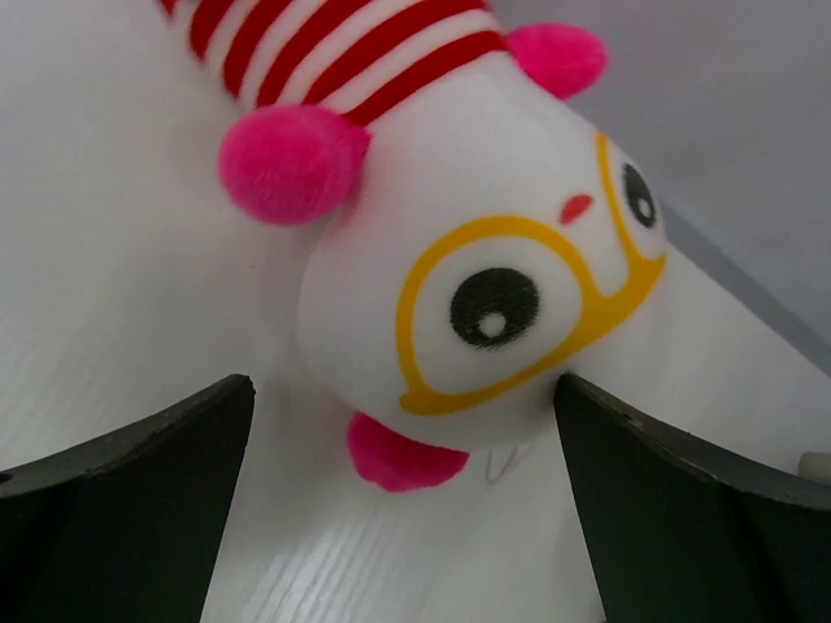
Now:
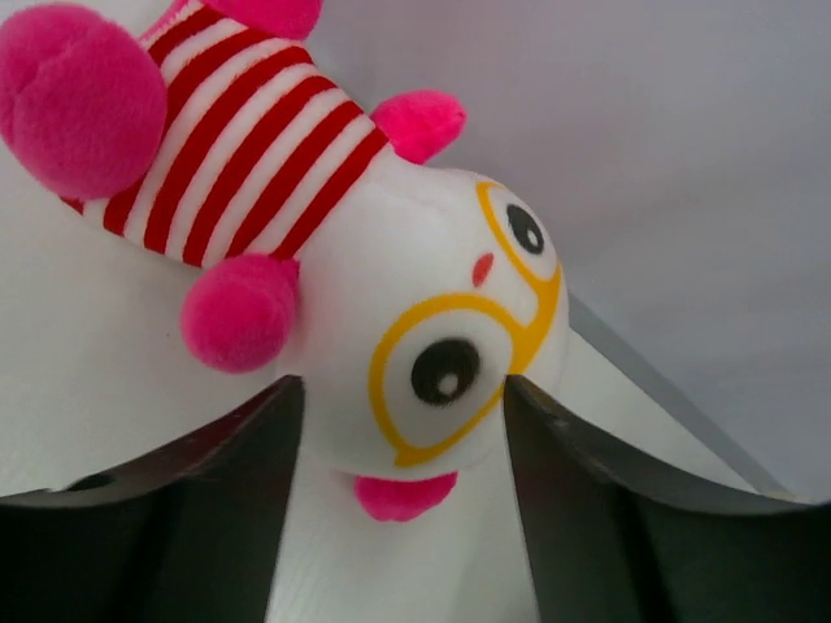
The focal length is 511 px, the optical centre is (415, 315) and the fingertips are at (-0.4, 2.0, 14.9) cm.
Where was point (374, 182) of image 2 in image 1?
[482, 74]
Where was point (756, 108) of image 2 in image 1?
out of view
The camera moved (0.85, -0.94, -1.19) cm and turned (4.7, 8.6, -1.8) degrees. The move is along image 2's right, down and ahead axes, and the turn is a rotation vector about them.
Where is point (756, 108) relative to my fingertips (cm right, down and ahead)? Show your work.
Match in image 1: out of view, so can't triangulate
Estimated depth ≈ 17.6 cm
Right of the camera ≈ 11.9 cm
Down from the camera ≈ -7.3 cm
From the fingertips = (right, down, depth) - fingertips = (11.9, -7.3, 17.6) - (-0.4, 2.0, 14.9) = (12.3, -9.3, 2.7) cm
Between the fingers? no
